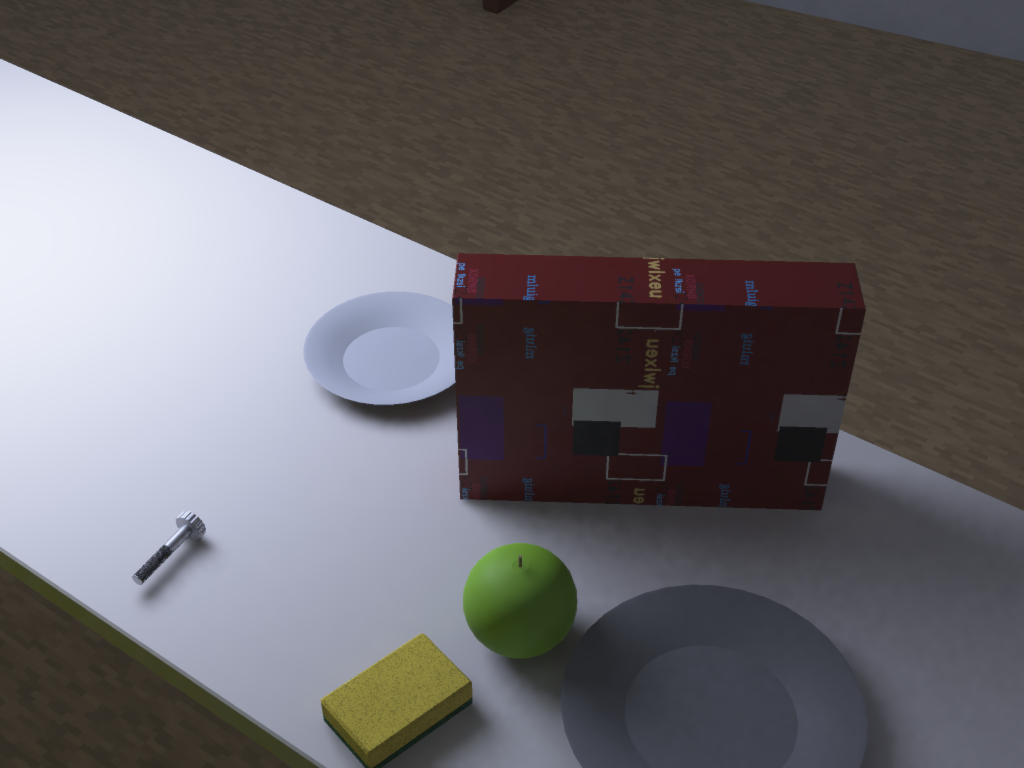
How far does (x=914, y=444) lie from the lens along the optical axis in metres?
2.262

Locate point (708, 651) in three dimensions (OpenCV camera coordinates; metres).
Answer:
(0.142, 0.193, 0.987)

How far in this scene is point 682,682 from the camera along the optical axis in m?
0.967

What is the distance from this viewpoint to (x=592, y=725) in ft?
3.053

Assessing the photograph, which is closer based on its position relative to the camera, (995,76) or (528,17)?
(995,76)

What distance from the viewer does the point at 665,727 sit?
94.0cm

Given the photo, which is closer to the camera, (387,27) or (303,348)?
(303,348)

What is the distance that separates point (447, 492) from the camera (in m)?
1.108

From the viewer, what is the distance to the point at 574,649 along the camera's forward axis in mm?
970

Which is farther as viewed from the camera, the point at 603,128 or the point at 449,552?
the point at 603,128

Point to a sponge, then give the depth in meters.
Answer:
(397, 702), 0.930 meters

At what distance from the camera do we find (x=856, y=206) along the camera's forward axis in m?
2.765

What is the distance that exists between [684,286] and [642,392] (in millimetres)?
91

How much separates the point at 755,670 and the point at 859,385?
1473mm

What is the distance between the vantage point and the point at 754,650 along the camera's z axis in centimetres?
98.5

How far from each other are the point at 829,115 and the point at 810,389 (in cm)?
215.9

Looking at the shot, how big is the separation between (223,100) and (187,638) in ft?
7.442

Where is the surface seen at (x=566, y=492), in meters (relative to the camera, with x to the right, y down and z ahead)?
(0.043, 0.087, 1.091)

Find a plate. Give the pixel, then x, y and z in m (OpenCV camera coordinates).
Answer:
(383,348), at (-0.116, -0.032, 1.234)
